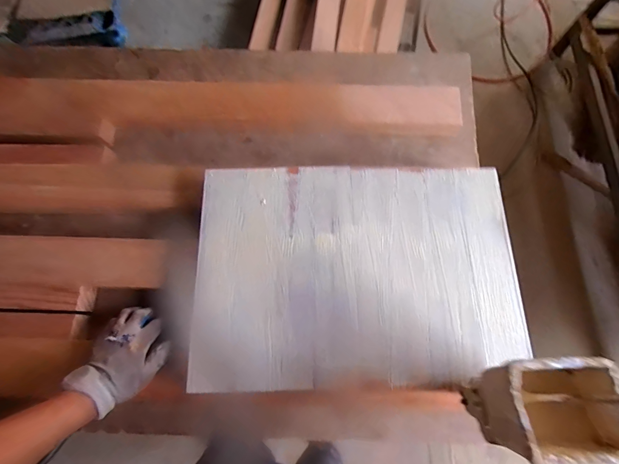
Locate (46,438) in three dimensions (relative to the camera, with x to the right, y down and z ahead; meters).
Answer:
(-0.317, 0.249, 0.383)

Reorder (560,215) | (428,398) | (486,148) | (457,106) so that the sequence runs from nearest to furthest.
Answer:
(457,106), (428,398), (560,215), (486,148)

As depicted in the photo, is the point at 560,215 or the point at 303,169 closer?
the point at 303,169

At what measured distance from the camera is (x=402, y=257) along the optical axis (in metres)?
0.534

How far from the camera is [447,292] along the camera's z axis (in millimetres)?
518

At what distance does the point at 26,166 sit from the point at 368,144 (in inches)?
27.97

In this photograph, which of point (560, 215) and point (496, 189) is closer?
point (496, 189)

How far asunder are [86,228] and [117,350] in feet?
1.051

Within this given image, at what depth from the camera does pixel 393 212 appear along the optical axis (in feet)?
1.837

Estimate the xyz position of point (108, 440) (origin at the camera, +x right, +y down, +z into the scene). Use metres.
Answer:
(-0.758, 0.787, 1.195)

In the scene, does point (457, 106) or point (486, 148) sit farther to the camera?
point (486, 148)

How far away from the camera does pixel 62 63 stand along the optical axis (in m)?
0.759

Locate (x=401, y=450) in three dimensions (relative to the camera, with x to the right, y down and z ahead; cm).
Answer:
(34.6, 82.3, 117.2)

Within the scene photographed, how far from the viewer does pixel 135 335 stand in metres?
0.525

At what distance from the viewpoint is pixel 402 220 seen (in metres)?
0.554

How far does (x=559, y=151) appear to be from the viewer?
1.466 metres

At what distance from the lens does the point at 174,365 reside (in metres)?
0.531

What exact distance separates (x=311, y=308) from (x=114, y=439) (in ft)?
3.947

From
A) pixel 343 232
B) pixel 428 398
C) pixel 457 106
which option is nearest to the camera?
pixel 343 232

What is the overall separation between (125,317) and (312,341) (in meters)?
0.324

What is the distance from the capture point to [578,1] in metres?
1.660

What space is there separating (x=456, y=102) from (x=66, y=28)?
173.5cm

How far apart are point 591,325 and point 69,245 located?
188.0cm
